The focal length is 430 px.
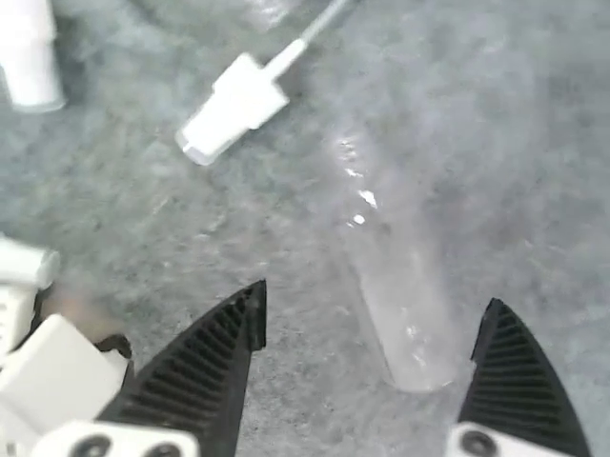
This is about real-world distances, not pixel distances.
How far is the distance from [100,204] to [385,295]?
13.8 cm

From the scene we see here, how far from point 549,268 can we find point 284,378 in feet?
0.47

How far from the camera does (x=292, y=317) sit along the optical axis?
0.708ft

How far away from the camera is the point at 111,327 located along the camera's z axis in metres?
0.21

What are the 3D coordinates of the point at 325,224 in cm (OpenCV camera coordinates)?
(0.6, -0.3, 19.7)

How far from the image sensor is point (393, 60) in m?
0.17

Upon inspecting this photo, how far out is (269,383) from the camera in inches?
9.12

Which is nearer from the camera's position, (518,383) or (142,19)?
(518,383)

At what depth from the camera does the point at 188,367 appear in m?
0.10

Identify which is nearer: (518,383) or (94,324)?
(518,383)

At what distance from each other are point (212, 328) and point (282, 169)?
92mm

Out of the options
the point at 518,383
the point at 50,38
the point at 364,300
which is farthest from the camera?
the point at 364,300

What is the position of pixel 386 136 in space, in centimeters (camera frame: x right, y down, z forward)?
(3.1, -4.0, 18.3)

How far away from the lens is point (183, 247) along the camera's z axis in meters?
0.20

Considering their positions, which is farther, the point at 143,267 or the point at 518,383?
the point at 143,267

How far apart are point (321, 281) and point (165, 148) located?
0.305 feet

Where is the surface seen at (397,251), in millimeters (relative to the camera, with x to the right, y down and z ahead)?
(40, 11, 203)

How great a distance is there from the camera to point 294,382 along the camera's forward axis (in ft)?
0.76

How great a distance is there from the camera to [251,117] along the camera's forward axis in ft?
0.52

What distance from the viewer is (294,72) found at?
17.2cm

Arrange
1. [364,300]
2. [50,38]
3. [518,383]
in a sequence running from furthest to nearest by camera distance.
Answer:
[364,300] > [50,38] > [518,383]

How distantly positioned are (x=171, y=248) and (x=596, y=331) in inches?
8.55

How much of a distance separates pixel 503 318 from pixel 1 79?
0.20 m
